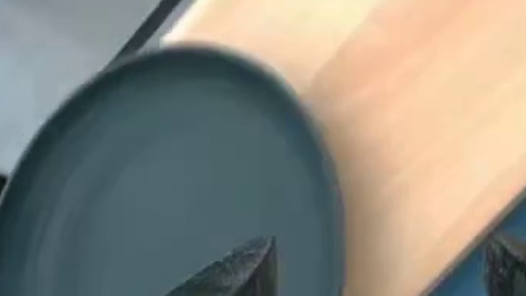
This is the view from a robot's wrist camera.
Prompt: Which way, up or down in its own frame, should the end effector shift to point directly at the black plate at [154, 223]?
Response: down

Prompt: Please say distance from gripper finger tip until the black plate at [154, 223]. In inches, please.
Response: 6.4 inches

